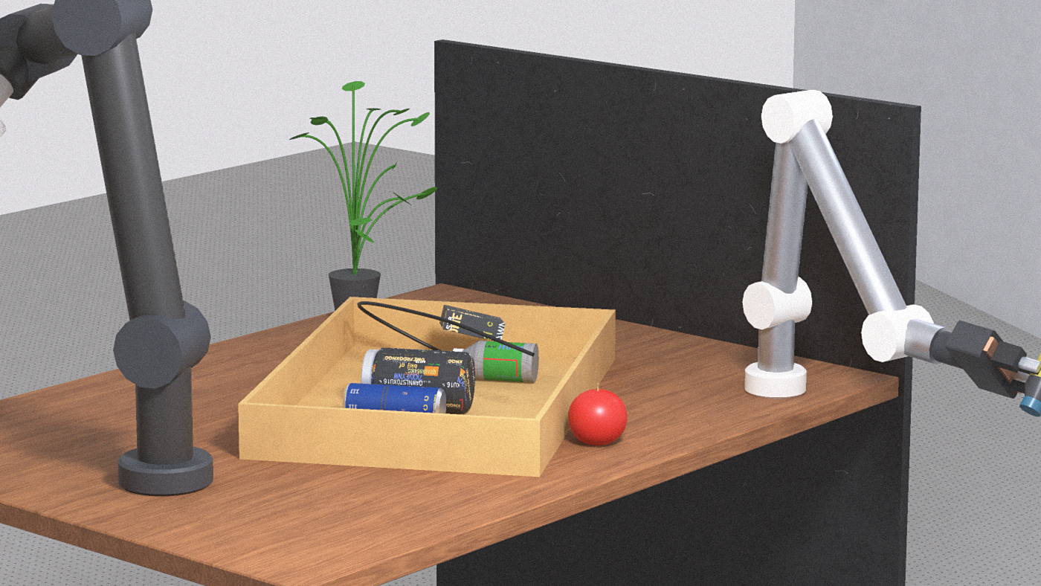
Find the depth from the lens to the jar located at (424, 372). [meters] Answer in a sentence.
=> It's roughly 4.25 metres from the lens.
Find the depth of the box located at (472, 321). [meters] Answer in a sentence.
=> It's roughly 4.45 metres from the lens.
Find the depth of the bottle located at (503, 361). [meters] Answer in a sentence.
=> It's roughly 4.42 metres from the lens.
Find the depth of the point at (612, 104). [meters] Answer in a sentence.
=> It's roughly 4.74 metres from the lens.
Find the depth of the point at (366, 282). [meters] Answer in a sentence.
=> It's roughly 4.76 metres from the lens.
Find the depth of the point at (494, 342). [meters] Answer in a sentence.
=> It's roughly 4.44 metres from the lens.
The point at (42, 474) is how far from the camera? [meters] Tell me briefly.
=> Maybe 4.02 metres.
